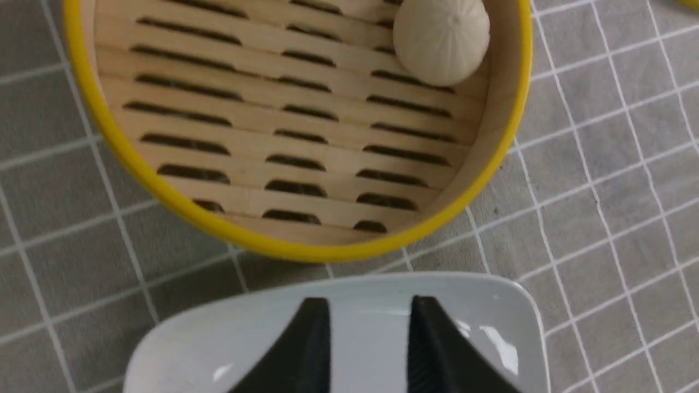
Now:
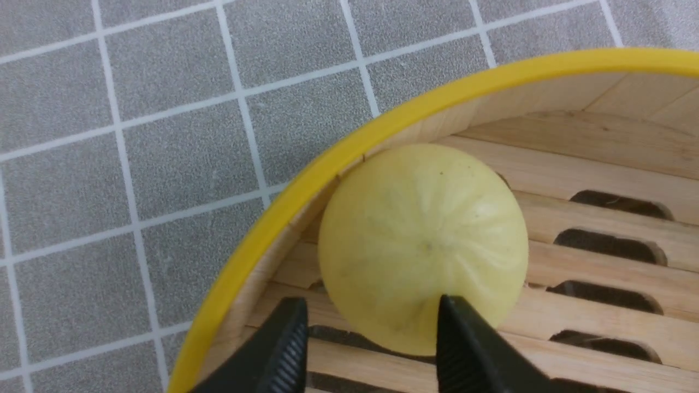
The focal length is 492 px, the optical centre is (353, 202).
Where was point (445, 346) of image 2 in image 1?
on the gripper
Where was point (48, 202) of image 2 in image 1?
out of view
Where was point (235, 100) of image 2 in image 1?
out of view
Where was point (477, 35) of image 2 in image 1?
out of view
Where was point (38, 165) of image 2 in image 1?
out of view
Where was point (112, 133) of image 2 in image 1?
out of view
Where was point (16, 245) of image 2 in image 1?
out of view
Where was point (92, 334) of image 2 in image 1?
out of view
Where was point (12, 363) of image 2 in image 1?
out of view
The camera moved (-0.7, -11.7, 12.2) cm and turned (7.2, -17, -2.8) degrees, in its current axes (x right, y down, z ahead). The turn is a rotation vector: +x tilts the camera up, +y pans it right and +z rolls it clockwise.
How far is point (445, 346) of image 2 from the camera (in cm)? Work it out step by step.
Match in image 1: it moves with the camera, so can't triangulate
Depth ~ 10.8 cm
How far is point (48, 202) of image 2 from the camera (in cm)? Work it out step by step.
Match in image 1: out of view, so can't triangulate
Depth ~ 19.1 cm
